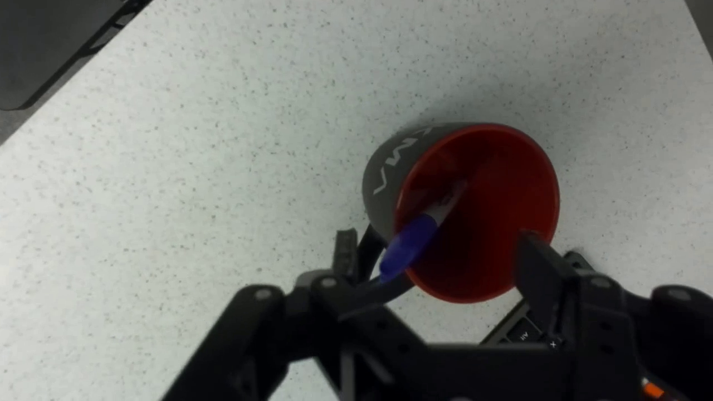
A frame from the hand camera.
Which of the marker at column 411, row 241 and pixel column 677, row 291 is the camera farther from?
the marker at column 411, row 241

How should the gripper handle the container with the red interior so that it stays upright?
Grip it gently and evenly by its sides, keeping it level as it moves.

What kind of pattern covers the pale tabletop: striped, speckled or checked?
Speckled

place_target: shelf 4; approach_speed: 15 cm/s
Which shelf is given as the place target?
Shelf 4

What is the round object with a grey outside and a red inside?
Cup

